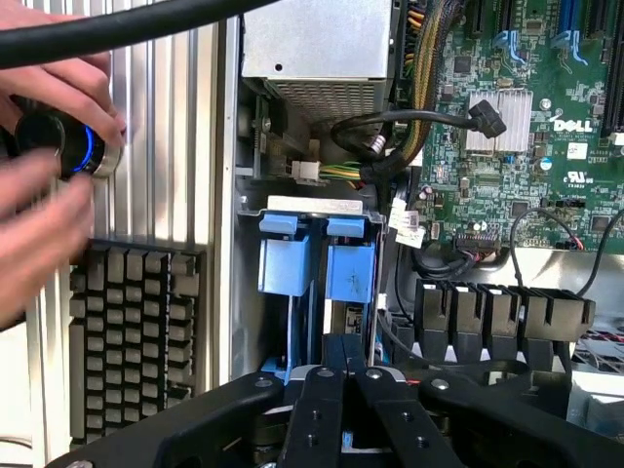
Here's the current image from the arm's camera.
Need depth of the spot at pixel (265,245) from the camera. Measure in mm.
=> 184 mm
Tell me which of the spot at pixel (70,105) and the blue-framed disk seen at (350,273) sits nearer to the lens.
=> the blue-framed disk seen at (350,273)
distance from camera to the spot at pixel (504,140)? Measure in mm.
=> 279 mm
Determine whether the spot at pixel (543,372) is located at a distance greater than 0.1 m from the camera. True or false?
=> true
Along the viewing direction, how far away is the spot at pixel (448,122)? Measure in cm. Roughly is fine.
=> 22 cm
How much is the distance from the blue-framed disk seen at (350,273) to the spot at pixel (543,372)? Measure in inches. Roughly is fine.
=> 6 in
